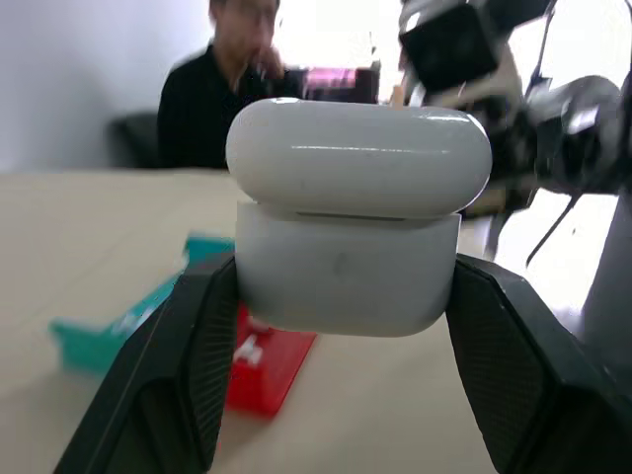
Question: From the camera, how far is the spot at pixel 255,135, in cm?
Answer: 7.8 cm.

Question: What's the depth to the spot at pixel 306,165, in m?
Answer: 0.077 m.

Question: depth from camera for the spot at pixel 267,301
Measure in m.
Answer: 0.088 m.

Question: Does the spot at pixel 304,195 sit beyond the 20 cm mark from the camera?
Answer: Nope.

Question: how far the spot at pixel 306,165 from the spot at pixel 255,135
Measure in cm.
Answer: 1.2 cm.

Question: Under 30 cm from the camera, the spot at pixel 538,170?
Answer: Yep.

